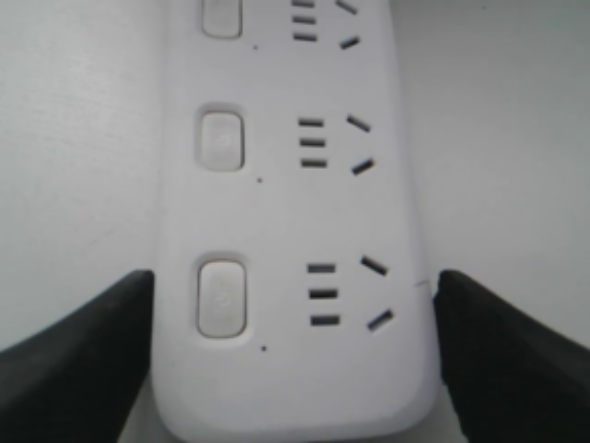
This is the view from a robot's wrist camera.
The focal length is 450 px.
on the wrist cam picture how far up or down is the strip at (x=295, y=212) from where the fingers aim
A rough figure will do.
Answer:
up by 1 in
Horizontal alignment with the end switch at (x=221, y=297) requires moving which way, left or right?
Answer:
left
